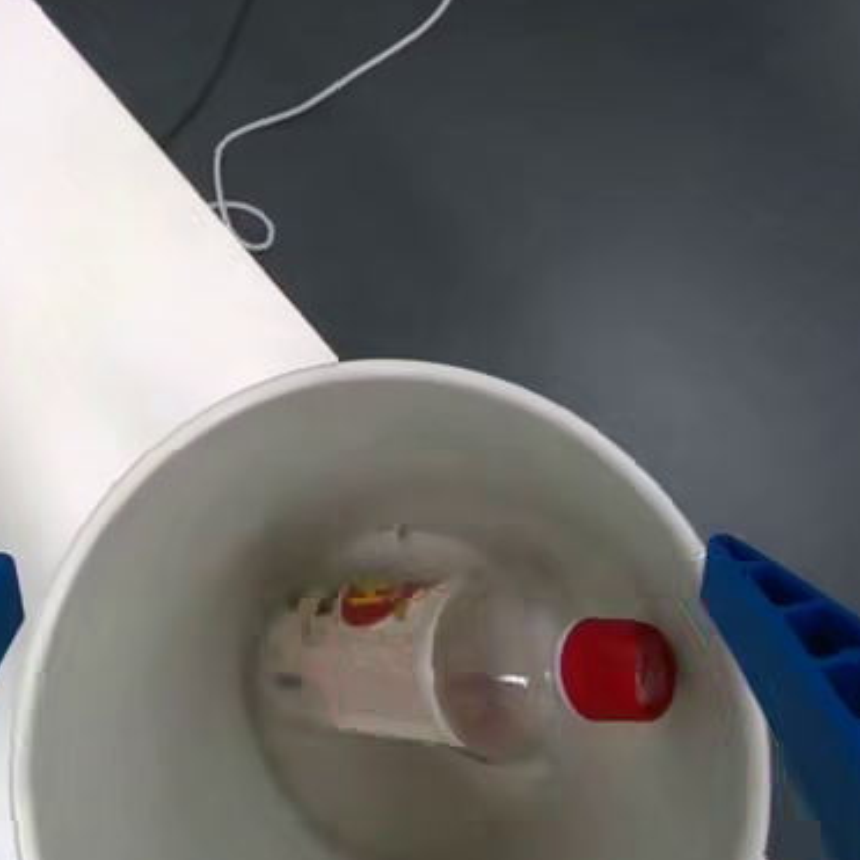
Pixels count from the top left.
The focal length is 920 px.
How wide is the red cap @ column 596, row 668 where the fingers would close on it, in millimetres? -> 38mm
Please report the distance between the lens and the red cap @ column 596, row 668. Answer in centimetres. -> 29.3cm
